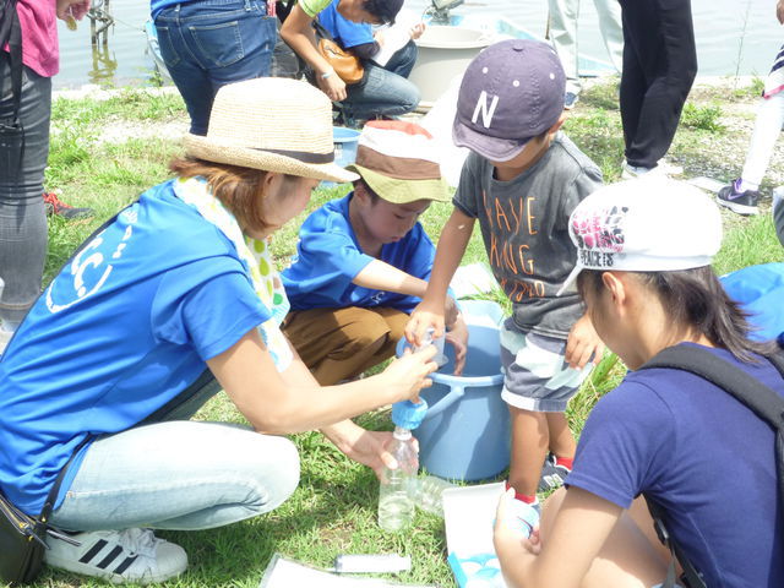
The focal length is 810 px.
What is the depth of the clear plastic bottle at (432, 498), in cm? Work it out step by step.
Endpoints: (420, 475), (453, 488)
Actual size ~ 9.5 cm
Size in pixels = sqrt((453 - 420)**2 + (488 - 475)**2) = 35 px
Depth = focal length * actual size / size in pixels = 810 * 9.5 / 35 = 219.9 cm
